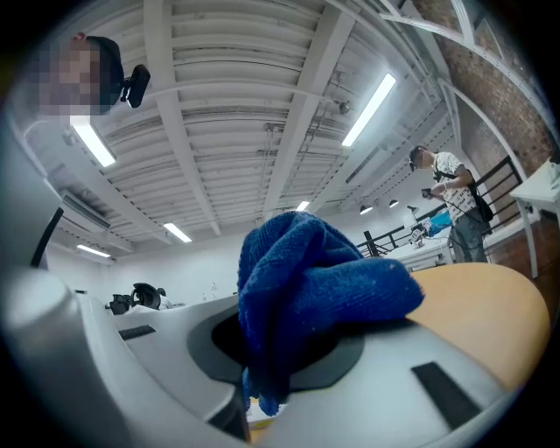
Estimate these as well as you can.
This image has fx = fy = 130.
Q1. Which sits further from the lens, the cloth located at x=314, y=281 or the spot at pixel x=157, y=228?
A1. The spot at pixel x=157, y=228.

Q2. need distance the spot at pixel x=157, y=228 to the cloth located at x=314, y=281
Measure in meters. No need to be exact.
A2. 4.3 m.

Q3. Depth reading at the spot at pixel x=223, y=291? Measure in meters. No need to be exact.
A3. 3.3 m.

